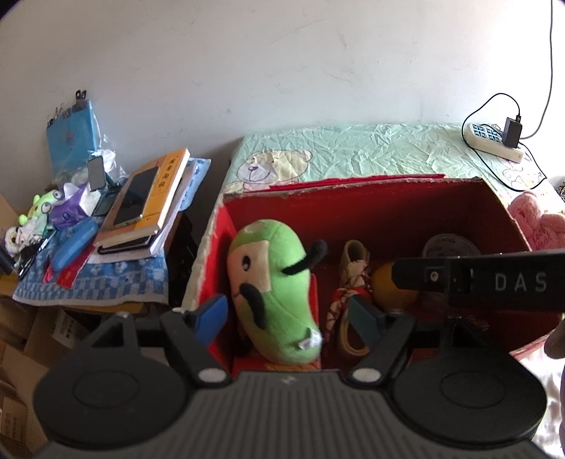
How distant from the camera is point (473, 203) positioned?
252mm

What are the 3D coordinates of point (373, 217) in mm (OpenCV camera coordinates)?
(88, -19, 274)

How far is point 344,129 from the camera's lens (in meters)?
0.602

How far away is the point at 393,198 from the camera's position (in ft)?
0.842

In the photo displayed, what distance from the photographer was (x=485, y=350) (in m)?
0.060

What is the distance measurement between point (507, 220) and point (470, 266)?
18.6cm

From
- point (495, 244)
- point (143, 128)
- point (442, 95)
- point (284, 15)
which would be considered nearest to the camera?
point (495, 244)

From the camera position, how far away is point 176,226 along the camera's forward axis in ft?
1.550

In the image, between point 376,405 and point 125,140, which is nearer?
point 376,405

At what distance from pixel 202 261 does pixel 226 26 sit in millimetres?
544

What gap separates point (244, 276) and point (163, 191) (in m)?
0.347

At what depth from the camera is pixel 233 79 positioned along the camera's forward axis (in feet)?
1.762

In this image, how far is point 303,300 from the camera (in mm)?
202

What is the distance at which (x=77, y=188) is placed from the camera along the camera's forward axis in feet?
1.718

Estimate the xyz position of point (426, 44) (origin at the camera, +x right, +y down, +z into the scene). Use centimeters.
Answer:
(32.1, -45.2, 43.9)

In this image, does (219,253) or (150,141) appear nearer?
(219,253)

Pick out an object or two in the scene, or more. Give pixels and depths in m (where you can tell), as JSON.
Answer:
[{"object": "green plush toy", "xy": [272, 281], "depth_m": 0.200}, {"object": "red cardboard box", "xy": [371, 212], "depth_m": 0.269}, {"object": "bear-print sheet", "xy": [353, 151], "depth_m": 0.528}, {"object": "knotted rope", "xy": [348, 292]}]

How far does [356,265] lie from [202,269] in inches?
6.22
